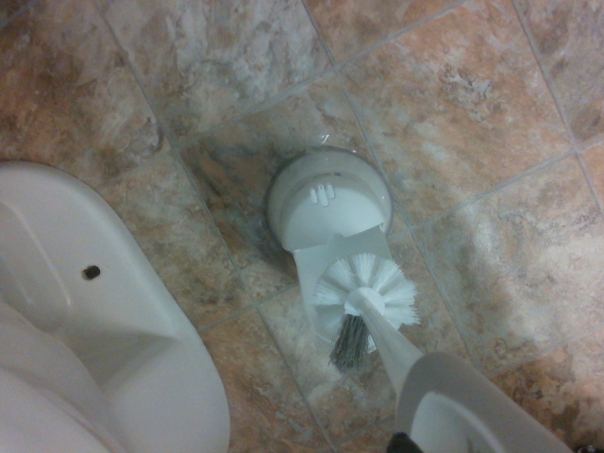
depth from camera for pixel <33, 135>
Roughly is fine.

~63 cm

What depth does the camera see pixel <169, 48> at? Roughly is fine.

~61 cm

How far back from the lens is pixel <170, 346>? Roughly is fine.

~63 cm

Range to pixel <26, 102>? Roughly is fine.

~62 cm

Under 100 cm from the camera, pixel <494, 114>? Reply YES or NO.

YES

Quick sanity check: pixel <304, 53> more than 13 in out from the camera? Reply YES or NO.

YES

